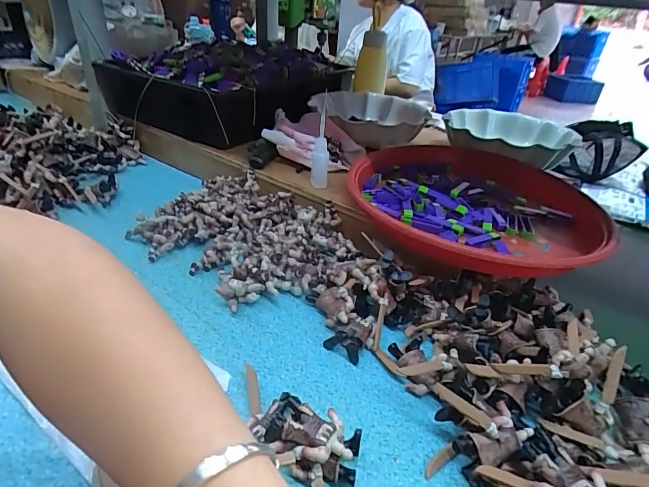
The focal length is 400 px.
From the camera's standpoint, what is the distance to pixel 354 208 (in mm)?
520

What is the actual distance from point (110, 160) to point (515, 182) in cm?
63.2

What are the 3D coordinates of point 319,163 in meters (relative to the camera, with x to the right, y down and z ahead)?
(-0.007, -0.108, 0.535)

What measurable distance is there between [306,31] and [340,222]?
945mm

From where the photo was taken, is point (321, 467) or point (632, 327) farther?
point (632, 327)

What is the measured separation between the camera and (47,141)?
0.58 m

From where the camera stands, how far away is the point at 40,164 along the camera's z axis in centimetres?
55.0

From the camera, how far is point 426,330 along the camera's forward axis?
409mm

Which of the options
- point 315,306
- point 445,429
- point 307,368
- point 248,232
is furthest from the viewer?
point 248,232

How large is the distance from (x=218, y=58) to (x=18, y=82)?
2.049 feet

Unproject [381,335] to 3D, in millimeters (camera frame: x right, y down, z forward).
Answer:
(57, 92, 400)

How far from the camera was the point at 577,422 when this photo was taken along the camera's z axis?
31.1cm

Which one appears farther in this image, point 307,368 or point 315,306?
point 315,306

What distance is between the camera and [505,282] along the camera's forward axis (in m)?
0.47

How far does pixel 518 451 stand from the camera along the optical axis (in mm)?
286

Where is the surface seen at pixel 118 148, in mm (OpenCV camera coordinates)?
(-361, -166, 699)

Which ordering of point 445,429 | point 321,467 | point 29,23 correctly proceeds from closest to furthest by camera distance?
point 321,467
point 445,429
point 29,23

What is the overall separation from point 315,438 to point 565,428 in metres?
0.20

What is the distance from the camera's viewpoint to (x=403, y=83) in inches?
60.88

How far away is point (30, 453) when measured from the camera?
289mm

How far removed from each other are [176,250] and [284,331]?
0.638 feet

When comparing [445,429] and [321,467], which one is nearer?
[321,467]

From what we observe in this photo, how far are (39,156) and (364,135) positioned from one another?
48.9 centimetres
